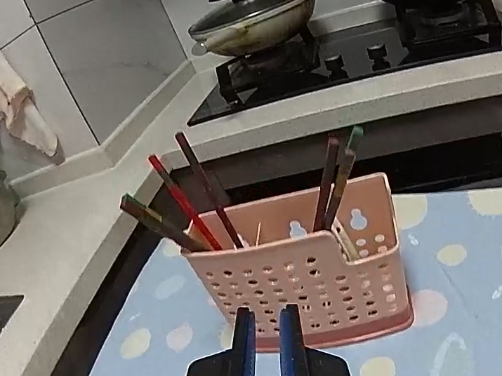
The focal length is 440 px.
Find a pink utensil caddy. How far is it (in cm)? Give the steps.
Pixel: (345, 301)
Endpoints: (210, 293), (399, 250)
Apparent size = sqrt((399 - 210)**2 + (293 - 250)**2) = 194 px
Physical size ~ 17.7 cm
Depth = focal length * physical size / apparent size = 440 * 17.7 / 194 = 40.1 cm
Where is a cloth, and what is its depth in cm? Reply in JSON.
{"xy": [3, 86], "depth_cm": 77.0}
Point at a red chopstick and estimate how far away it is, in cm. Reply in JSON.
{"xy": [178, 194], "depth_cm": 41.1}
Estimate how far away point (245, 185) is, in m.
0.881
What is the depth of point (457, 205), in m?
0.497
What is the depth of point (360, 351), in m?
0.403
